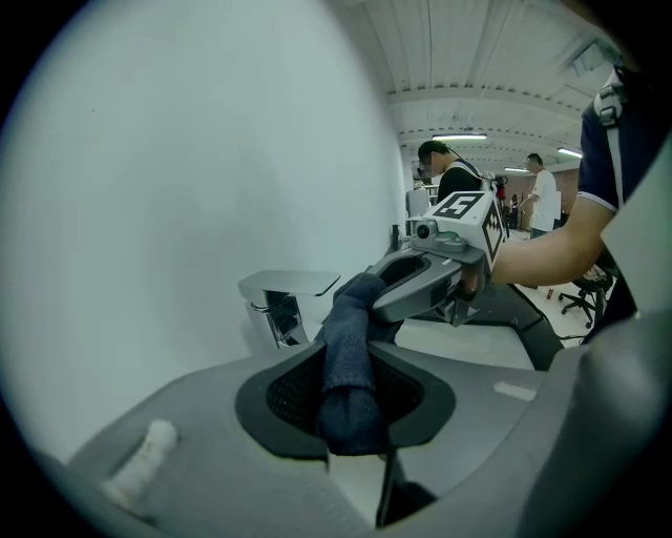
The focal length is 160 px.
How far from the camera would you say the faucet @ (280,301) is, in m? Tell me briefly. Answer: The faucet @ (280,301) is at a depth of 0.138 meters.
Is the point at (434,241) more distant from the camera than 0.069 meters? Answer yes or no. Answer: yes
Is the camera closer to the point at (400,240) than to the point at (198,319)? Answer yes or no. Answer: no
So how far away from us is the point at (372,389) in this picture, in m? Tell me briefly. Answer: From the viewpoint of this photo, the point at (372,389) is 0.077 meters away.
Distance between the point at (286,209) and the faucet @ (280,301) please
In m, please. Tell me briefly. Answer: The direct distance between the point at (286,209) and the faucet @ (280,301) works out to 0.177 meters.
